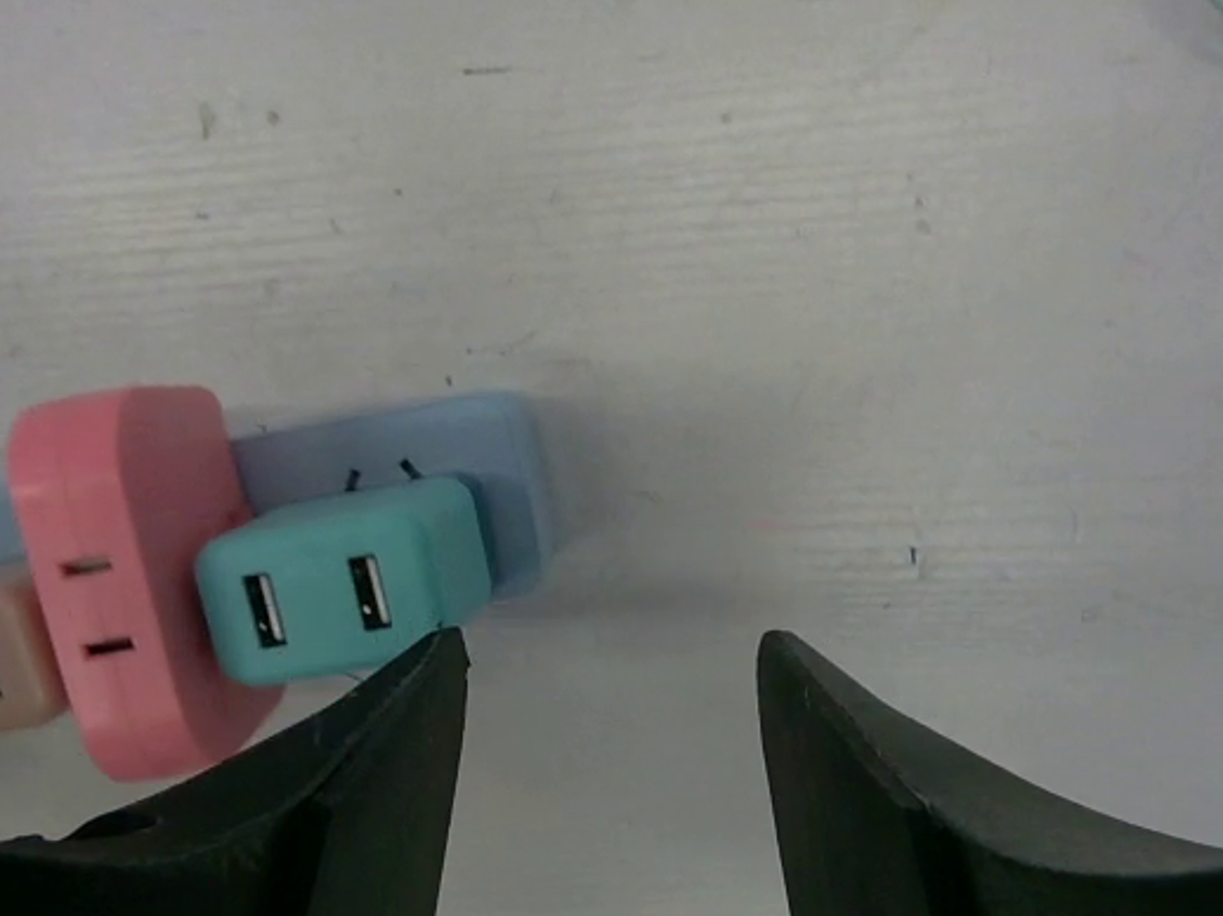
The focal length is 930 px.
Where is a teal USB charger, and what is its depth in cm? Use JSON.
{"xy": [341, 581], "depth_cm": 14.4}
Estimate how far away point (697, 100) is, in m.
0.194
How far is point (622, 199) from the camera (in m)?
0.199
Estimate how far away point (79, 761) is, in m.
0.239
